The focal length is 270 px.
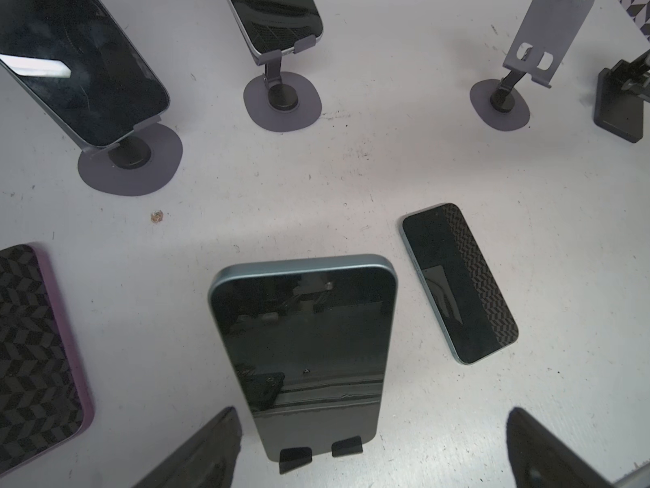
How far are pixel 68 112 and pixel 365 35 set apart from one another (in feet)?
1.109

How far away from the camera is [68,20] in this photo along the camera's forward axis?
0.222 meters

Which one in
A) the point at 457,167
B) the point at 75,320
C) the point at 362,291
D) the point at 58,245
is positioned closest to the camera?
the point at 362,291

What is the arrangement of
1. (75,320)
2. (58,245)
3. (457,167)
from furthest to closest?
(457,167), (58,245), (75,320)

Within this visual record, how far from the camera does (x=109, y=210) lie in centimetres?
28.3

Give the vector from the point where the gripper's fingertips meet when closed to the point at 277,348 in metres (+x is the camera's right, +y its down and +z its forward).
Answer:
(-0.034, -0.015, 0.031)

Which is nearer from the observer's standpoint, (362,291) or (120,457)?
(362,291)

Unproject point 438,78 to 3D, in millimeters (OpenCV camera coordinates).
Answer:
(157, -209, 368)

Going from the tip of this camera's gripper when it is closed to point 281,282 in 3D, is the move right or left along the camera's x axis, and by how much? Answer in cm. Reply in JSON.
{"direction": "left", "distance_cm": 2.9}

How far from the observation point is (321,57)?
373 millimetres

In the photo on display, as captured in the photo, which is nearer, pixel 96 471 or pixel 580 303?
pixel 96 471

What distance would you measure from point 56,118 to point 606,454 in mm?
509

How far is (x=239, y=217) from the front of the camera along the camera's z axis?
0.283 meters

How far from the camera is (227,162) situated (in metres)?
0.306

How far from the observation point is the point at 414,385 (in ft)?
0.728

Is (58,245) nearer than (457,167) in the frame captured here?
Yes

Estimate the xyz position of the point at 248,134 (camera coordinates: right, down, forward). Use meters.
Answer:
(-0.078, -0.108, 0.321)

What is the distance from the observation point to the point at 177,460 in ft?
0.243

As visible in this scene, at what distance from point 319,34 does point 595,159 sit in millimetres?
375

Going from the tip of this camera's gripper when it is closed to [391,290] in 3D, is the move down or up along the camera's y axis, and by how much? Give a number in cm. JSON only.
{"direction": "up", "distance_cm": 4.0}

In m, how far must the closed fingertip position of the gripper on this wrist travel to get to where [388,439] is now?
0.154

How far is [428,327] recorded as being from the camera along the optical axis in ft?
0.791

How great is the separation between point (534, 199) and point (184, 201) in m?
0.382

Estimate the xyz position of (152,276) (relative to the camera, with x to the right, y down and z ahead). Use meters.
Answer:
(-0.145, 0.028, 0.260)

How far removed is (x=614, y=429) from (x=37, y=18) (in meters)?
0.532

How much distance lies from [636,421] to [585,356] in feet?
0.234

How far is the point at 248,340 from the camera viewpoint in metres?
0.115
